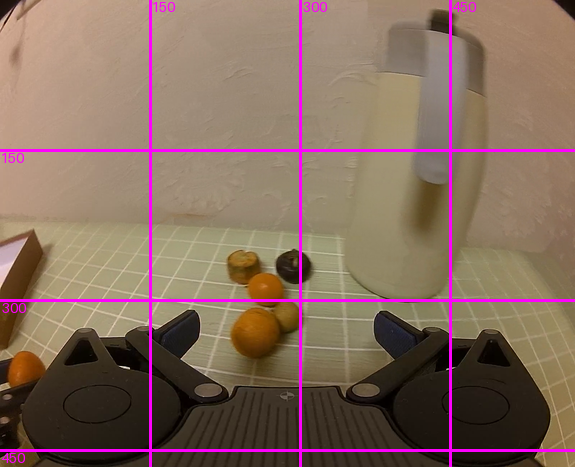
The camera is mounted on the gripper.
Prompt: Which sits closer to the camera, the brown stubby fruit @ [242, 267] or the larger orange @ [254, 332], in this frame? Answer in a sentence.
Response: It's the larger orange.

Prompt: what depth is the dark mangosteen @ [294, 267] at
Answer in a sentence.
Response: Its depth is about 276 millimetres.

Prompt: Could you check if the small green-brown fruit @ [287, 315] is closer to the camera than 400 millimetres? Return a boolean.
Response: true

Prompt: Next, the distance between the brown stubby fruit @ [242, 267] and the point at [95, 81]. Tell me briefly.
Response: 361 millimetres or so.

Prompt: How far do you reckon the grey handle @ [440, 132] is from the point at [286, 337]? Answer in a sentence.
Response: My estimate is 197 millimetres.

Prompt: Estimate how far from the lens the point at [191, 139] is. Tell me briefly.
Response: About 324 millimetres from the camera.

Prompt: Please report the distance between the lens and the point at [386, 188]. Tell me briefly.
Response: Estimated at 210 millimetres.

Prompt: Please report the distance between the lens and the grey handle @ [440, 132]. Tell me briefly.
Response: 129 millimetres, roughly.

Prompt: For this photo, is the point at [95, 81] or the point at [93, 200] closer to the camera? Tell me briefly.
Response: The point at [95, 81].

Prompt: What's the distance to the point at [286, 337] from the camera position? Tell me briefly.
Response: Roughly 227 millimetres from the viewpoint.

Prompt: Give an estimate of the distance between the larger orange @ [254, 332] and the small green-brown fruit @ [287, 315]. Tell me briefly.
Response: Approximately 37 millimetres.

